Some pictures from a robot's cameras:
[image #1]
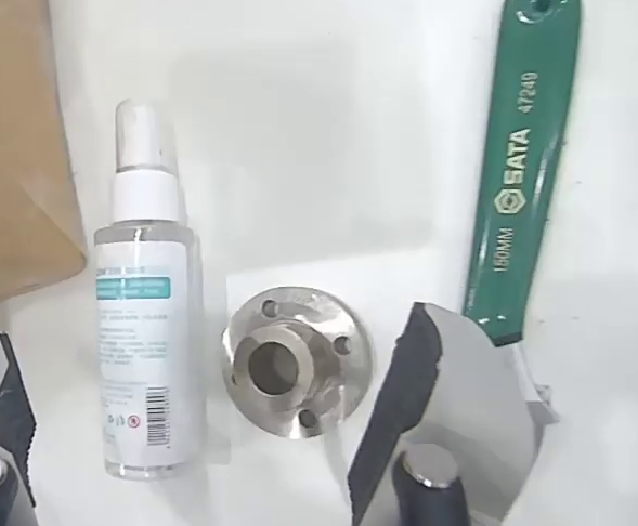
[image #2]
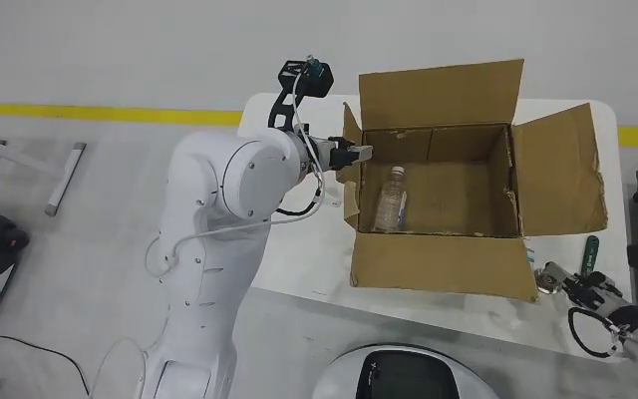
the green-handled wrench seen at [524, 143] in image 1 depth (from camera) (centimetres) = 16.5
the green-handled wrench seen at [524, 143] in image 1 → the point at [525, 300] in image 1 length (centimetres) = 4.5
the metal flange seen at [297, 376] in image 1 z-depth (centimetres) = 17.5
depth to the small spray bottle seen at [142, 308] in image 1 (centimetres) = 17.5
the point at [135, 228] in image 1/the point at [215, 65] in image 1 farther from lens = point at [215, 65] in image 1
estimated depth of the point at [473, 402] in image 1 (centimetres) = 9.4
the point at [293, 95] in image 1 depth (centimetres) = 19.8
